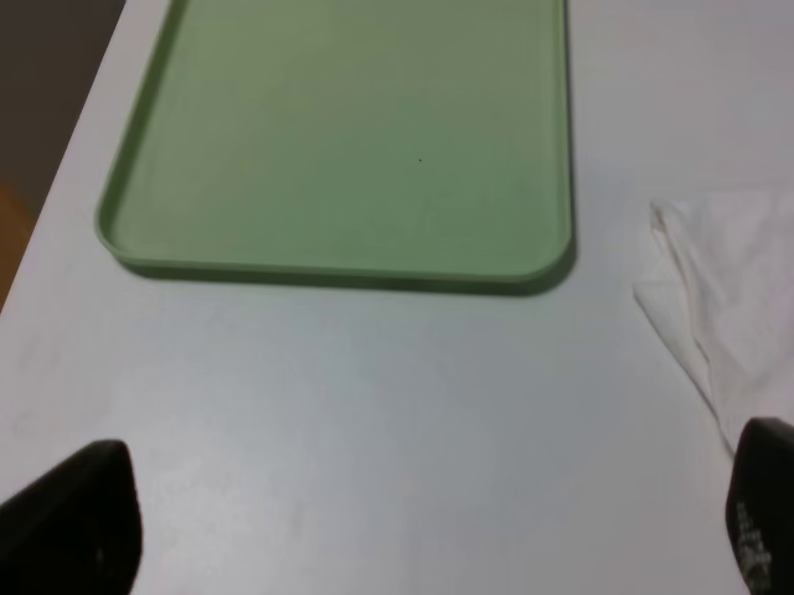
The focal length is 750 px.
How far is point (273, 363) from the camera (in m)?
0.360
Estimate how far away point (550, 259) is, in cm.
38.0
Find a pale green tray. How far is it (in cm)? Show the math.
Position in the image: (376, 143)
Endpoints: (122, 145), (568, 145)
Size in the image = 568 - 122 = 446 px
Actual size: about 25.7 cm
Distance from the camera = focal length * actual size / size in the image = 750 * 25.7 / 446 = 43.2 cm
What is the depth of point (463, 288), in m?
0.380
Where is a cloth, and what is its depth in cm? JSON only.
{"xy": [717, 296], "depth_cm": 36.2}
